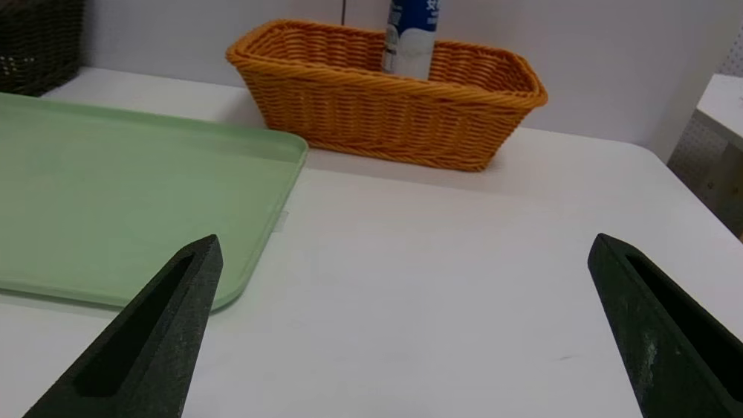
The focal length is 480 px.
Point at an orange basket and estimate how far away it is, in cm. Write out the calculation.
Pixel: (438, 121)
Opposite edges: (242, 76), (525, 115)
Span in pixels = √((525 − 242)² + (115 − 76)²) = 286 px
True span ≈ 25.6 cm
Depth = focal length × true span / span in pixels = 480 × 25.6 / 286 = 43.0 cm
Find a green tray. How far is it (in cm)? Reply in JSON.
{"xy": [49, 194], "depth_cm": 36.6}
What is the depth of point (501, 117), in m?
0.426
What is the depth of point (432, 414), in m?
0.246
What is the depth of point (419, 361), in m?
0.274
